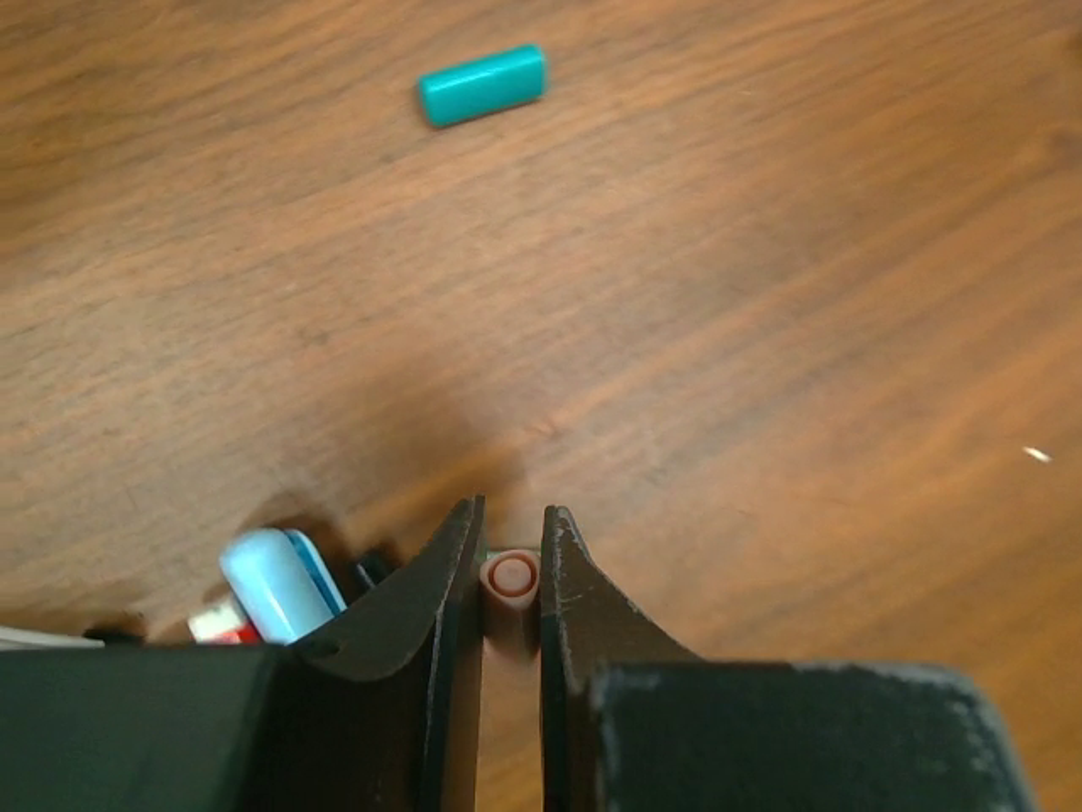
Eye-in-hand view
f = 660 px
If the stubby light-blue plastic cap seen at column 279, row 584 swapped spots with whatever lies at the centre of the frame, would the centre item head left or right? left
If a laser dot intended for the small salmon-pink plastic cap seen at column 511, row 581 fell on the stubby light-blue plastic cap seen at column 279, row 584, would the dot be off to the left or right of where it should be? left
